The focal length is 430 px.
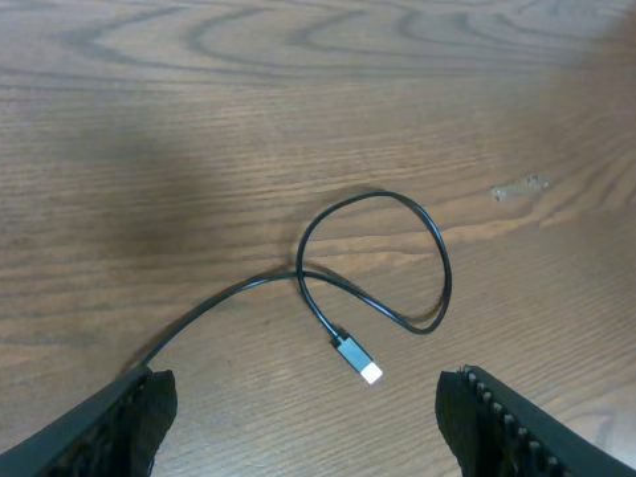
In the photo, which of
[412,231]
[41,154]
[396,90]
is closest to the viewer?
[41,154]

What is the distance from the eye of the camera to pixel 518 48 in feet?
1.810

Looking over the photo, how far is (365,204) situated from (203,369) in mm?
191

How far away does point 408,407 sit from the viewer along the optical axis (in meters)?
0.324

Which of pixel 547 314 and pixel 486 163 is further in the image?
pixel 486 163

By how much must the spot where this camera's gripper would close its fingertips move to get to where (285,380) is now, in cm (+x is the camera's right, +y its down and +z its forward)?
(-2.0, 6.6, 20.6)

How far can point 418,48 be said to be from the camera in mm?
485

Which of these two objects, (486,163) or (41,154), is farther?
(486,163)

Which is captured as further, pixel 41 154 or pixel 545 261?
pixel 545 261

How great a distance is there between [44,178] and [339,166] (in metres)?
0.232

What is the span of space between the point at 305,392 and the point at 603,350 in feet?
0.974

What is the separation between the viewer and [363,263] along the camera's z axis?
1.174 feet

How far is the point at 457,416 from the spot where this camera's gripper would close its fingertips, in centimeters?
3.6

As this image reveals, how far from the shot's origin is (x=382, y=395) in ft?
1.053

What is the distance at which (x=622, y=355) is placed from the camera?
41.3 centimetres

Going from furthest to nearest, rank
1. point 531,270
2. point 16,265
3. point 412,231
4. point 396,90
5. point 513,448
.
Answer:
point 396,90
point 531,270
point 412,231
point 16,265
point 513,448

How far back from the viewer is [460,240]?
401 mm

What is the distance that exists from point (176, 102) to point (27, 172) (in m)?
0.125

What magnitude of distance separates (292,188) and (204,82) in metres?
0.122

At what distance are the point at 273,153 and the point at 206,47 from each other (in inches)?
4.77

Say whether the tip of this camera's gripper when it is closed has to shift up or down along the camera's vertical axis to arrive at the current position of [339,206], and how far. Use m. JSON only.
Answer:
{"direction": "up", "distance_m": 0.061}

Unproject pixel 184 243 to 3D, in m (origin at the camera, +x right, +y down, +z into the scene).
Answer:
(-0.098, 0.003, 0.314)

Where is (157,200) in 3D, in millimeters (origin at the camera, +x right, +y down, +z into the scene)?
(-120, -28, 319)

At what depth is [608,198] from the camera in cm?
49.5

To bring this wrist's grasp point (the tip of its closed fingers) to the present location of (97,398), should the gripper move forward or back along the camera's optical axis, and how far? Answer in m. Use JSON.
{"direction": "back", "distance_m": 0.019}

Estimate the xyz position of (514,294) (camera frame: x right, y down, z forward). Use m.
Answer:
(0.180, 0.052, 0.398)

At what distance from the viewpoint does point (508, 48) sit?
21.41 inches
